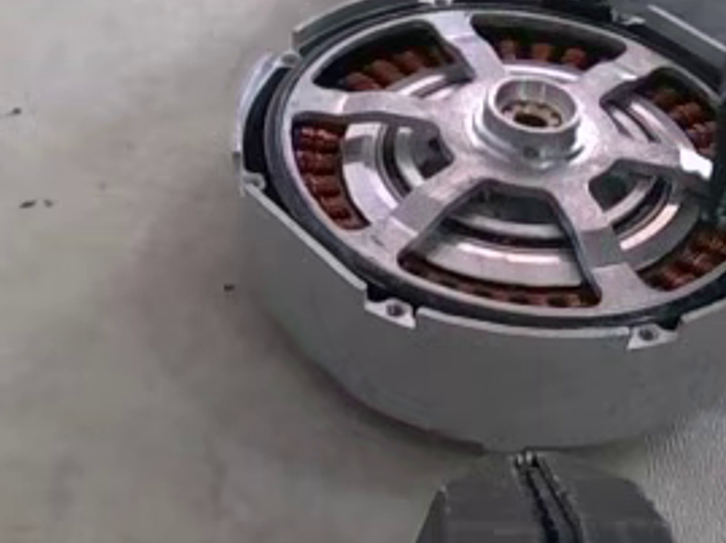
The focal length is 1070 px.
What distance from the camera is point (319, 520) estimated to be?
0.447ft

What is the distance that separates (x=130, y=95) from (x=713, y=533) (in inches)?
5.37

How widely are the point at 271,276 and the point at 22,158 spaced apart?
0.06 meters

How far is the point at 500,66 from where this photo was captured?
0.18 metres

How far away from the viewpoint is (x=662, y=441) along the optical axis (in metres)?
0.15

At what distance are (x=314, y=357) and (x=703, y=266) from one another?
0.06 meters

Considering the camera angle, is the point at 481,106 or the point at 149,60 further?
the point at 149,60

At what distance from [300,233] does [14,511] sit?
0.05 metres

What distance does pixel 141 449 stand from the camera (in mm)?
145

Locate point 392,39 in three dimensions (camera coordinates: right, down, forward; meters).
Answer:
(0.005, -0.041, 0.194)

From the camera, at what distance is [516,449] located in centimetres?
14.4

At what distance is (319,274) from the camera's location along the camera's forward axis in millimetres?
149

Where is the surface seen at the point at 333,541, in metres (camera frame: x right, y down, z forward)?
(-0.004, 0.035, 0.134)

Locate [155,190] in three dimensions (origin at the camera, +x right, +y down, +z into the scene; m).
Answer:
(-0.036, -0.014, 0.188)

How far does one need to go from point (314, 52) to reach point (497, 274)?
0.06 metres

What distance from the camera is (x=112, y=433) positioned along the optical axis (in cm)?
14.7

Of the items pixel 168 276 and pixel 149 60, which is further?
pixel 149 60

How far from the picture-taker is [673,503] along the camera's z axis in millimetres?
138

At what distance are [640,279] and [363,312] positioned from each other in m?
0.04

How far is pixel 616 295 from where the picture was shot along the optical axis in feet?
0.47
